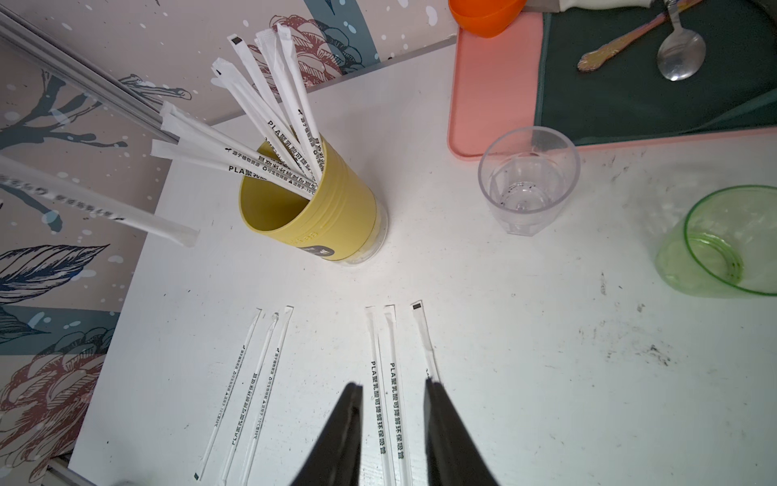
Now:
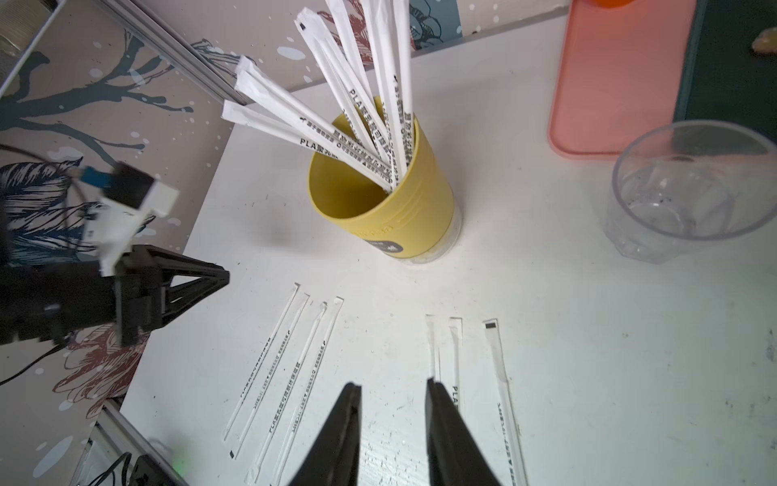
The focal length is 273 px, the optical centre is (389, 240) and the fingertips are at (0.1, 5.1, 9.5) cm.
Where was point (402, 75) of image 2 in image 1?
[304, 109]
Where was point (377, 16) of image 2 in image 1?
[275, 67]
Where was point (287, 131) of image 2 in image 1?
[216, 161]
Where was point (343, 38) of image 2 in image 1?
[256, 80]
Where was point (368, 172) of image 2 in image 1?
[295, 188]
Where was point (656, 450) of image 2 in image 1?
[539, 378]
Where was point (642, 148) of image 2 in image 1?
[500, 148]
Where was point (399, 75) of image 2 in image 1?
[302, 109]
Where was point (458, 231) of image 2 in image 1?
[386, 231]
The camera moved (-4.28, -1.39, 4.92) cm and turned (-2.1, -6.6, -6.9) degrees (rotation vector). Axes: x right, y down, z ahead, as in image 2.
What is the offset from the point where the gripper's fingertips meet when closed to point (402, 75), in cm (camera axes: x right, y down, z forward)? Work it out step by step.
Same point in image 1: (304, 109)
Lens distortion: small
Without the rotation = (304, 109) rotated by (2.1, 6.6, 6.9) degrees = (353, 93)
Parallax in x = 353 - 402 = -49 px
Pixels from centre = 353 - 389 = -36 px
Depth = (focal length * move right - pixels from centre * move ahead) / parallax = (273 * (-4.28) - (-36) * 4.92) / (-49) = (-1168.44 - (-177.12)) / (-49) = -991.32 / (-49) = 20.2 cm
Right of the camera: about 0.9 cm
Down from the camera: about -11.3 cm
From the fingertips = (right, down, depth) - fingertips = (0.9, -11.3, 20.2) - (0.1, 5.1, 9.5) = (0.8, -16.4, 10.7) cm
Between the fingers? no
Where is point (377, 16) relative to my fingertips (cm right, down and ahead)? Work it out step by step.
Same point in image 1: (275, 67)
Lens distortion: small
Without the rotation = (275, 67) rotated by (2.1, 6.6, 6.9) degrees = (330, 49)
Parallax in x = 330 - 377 = -47 px
Pixels from centre = 330 - 389 = -59 px
Depth = (focal length * move right - pixels from centre * move ahead) / parallax = (273 * (-4.28) - (-59) * 4.92) / (-47) = (-1168.44 - (-290.28)) / (-47) = -878.16 / (-47) = 18.7 cm
Right of the camera: about -0.8 cm
Down from the camera: about -14.3 cm
From the fingertips = (right, down, depth) - fingertips = (-0.8, -14.3, 18.7) - (0.1, 5.1, 9.5) = (-0.9, -19.4, 9.2) cm
Between the fingers? no
